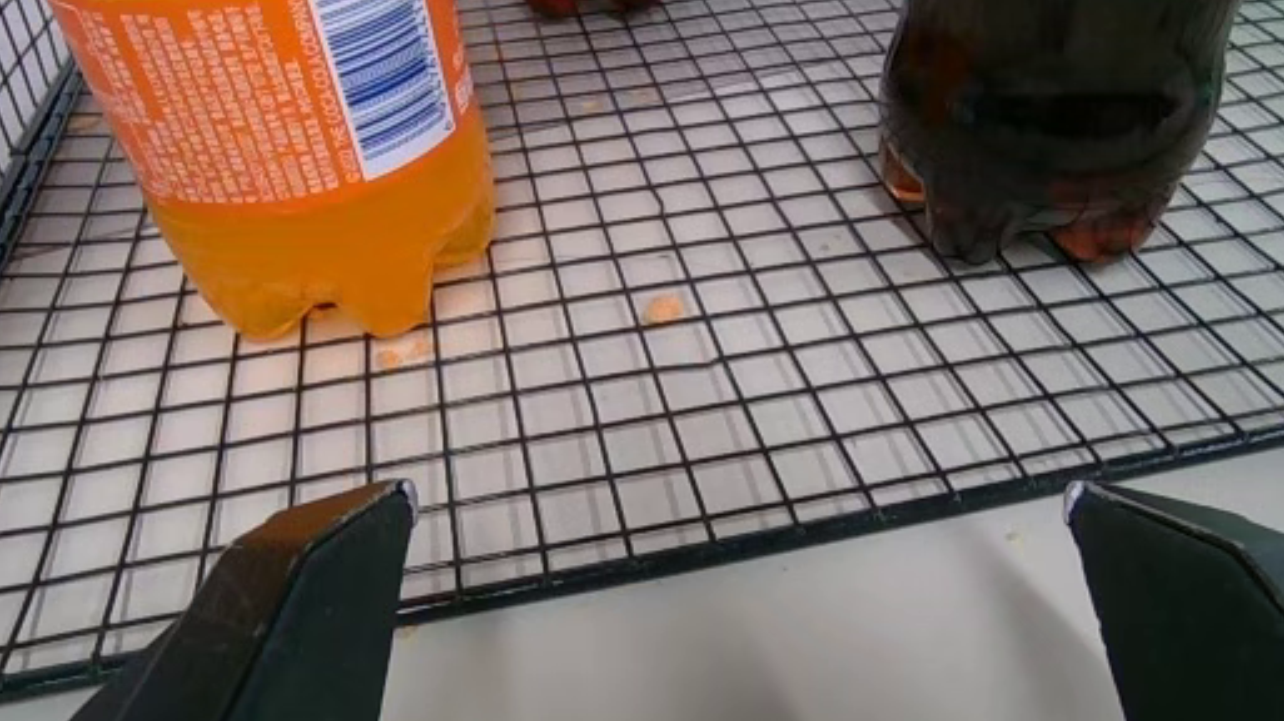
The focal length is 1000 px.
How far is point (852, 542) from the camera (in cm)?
15.4
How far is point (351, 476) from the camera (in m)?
0.170
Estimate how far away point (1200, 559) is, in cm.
8.1
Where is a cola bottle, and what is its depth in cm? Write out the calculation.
Pixel: (1064, 66)
Edge pixels: (884, 62), (1225, 62)
Apparent size = 1225 − 884 = 341 px
Actual size ≈ 5.9 cm
Distance = focal length × actual size / apparent size = 1000 × 5.9 / 341 = 17.3 cm
